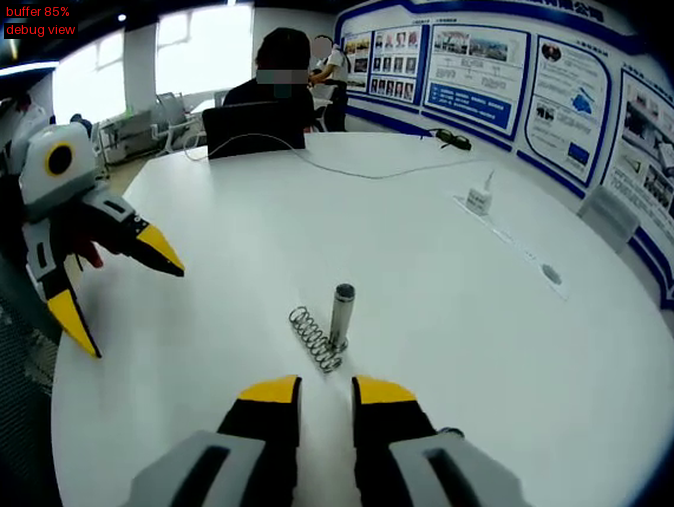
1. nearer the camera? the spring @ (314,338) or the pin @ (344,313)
The pin
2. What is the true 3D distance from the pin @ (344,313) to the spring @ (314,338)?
Approx. 5 centimeters
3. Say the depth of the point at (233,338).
Approx. 16 centimeters
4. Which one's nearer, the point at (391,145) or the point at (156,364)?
The point at (156,364)
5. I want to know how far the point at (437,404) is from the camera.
Approx. 14 centimeters
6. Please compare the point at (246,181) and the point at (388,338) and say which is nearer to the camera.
The point at (388,338)
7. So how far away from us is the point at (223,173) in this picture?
Approx. 41 centimeters
